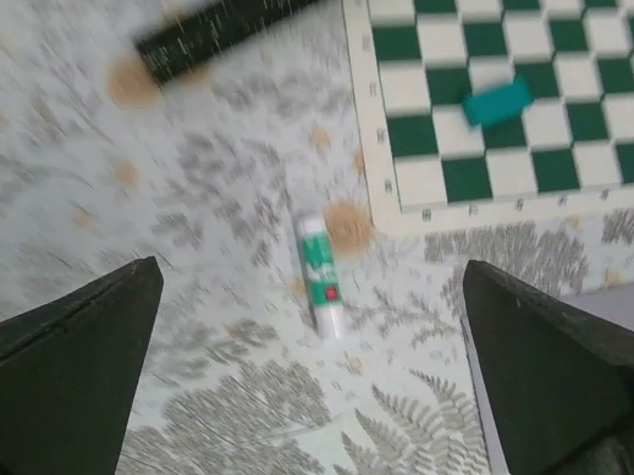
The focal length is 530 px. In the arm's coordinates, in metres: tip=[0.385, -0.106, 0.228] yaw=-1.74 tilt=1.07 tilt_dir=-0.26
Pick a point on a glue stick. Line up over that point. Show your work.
Glue stick: at (310, 227)
Going straight down, the gripper lands at: (262, 293)
Gap right in the picture ~ 0.032 m
Gap up in the picture ~ 0.044 m
Picture right, in the arm's axes = (cos(yaw), sin(yaw)) = (cos(-1.74), sin(-1.74)) = (-0.168, -0.986)
Picture up, in the arm's axes = (-sin(yaw), cos(yaw)) = (0.986, -0.168)
Move = gap right * picture right + gap up * picture up = 0.032 * (-0.168, -0.986) + 0.044 * (0.986, -0.168) = (0.038, -0.039) m
Goal = tip + move = (0.385, -0.106) + (0.038, -0.039) = (0.423, -0.145) m
Distance to move = sqrt(0.038**2 + (-0.039)**2) = 0.054 m
Already lined up (within 0.02 m)? 0.054 >= 0.02, so no
